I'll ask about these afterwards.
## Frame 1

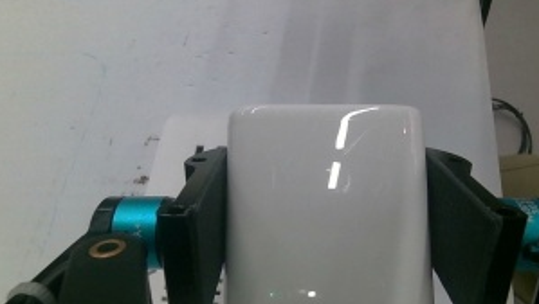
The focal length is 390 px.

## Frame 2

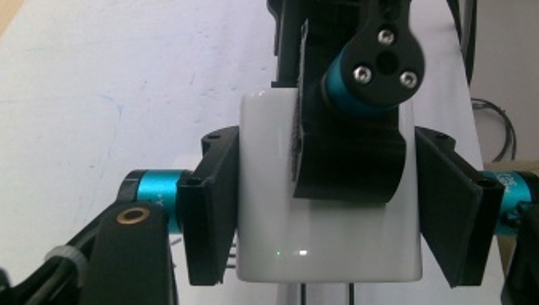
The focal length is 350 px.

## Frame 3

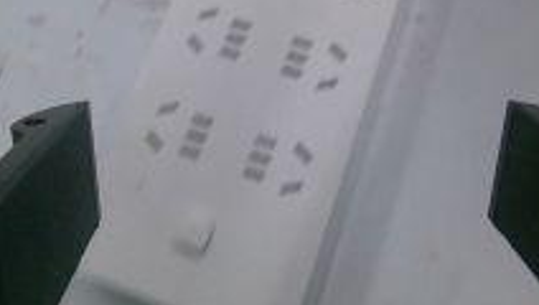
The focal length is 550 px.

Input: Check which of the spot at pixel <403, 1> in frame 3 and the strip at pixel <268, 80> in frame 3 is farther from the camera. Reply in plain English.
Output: The spot at pixel <403, 1> in frame 3 is further away.
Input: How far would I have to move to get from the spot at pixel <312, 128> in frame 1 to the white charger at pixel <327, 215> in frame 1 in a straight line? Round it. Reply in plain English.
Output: They're about 2 cm apart.
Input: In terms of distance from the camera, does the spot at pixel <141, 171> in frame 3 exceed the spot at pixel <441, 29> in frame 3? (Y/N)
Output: N
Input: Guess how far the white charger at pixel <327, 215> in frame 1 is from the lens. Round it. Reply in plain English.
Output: The white charger at pixel <327, 215> in frame 1 sits about 9 cm away.
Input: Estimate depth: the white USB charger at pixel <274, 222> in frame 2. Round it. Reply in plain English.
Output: 9 cm or so.
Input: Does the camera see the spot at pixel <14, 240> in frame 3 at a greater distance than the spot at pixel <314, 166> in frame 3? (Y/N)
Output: N
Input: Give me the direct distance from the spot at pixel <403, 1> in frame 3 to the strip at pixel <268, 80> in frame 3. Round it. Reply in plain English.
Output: My estimate is 8 cm.
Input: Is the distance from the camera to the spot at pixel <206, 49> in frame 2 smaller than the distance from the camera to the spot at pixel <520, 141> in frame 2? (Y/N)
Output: Y
